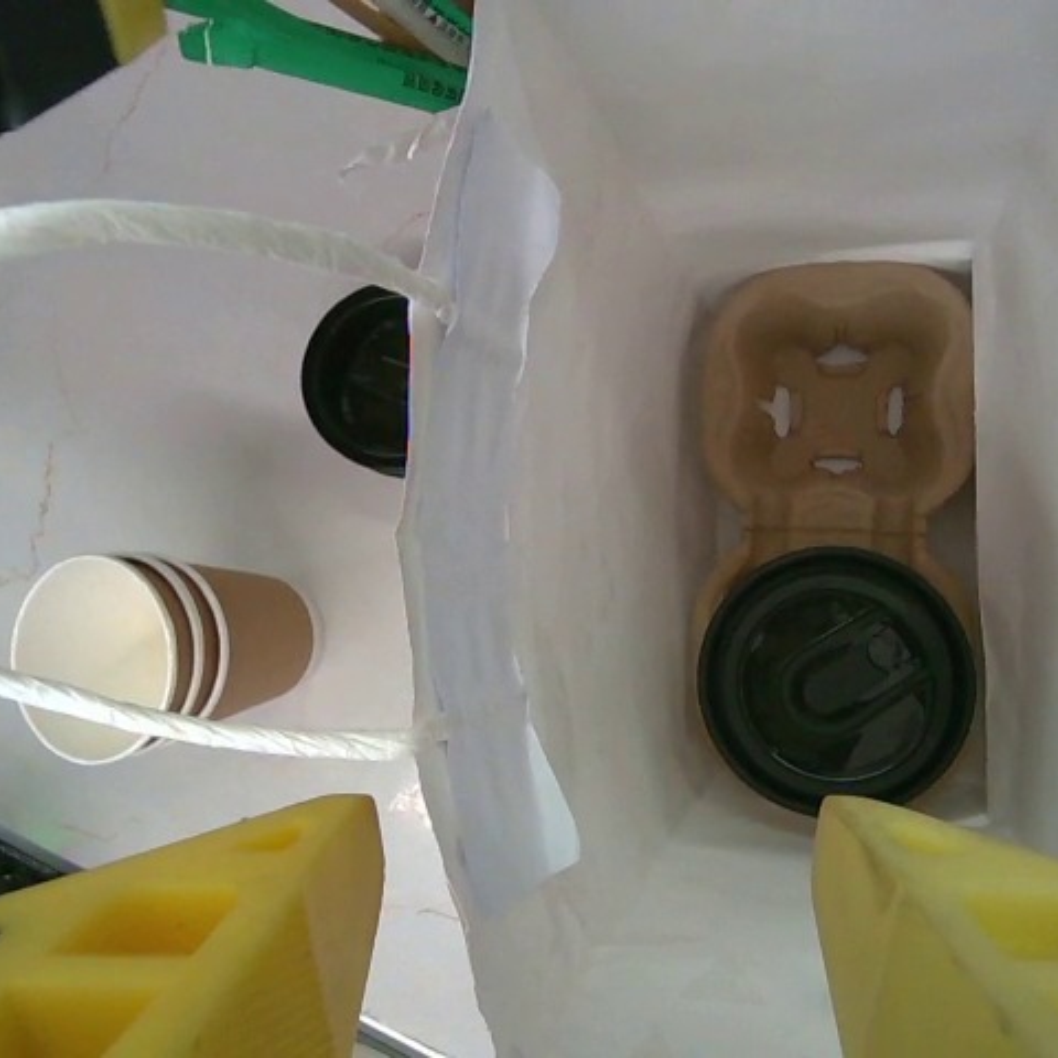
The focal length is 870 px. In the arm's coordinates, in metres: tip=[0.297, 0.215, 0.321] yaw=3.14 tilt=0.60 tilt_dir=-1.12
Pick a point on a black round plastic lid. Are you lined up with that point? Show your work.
Black round plastic lid: pixel (838, 677)
Going straight down, the gripper lands at: (767, 671)
Offset right in the picture ≈ 0.023 m
Offset up in the picture ≈ -0.002 m
Picture right, in the arm's axes = (cos(yaw), sin(yaw)) = (cos(3.14), sin(3.14)) = (-1.000, 0.002)
Picture up, in the arm's axes = (-sin(yaw), cos(yaw)) = (-0.002, -1.000)
Move = offset right × picture right + offset up × picture up = 0.023 × (-1.000, 0.002) + (-0.002) × (-0.002, -1.000) = (-0.023, 0.002) m
Goal = tip + move = (0.297, 0.215) + (-0.023, 0.002) = (0.274, 0.217) m
Distance to move = √((-0.023)² + 0.002²) = 0.023 m
Lined up (within 0.02 m)? 0.023 ≥ 0.02, so no
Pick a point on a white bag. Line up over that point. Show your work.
White bag: pixel (671, 148)
Going straight down, the gripper lands at: (767, 671)
Offset right in the picture ≈ -0.018 m
Offset up in the picture ≈ 0.147 m
Picture right, in the arm's axes = (cos(yaw), sin(yaw)) = (cos(3.14), sin(3.14)) = (-1.000, 0.002)
Picture up, in the arm's axes = (-sin(yaw), cos(yaw)) = (-0.002, -1.000)
Move = offset right × picture right + offset up × picture up = -0.018 × (-1.000, 0.002) + 0.147 × (-0.002, -1.000) = (0.018, -0.147) m
Goal = tip + move = (0.297, 0.215) + (0.018, -0.147) = (0.315, 0.068) m
Distance to move = √(0.018² + (-0.147)²) = 0.148 m
Lined up already (within 0.02 m)? 0.148 ≥ 0.02, so no
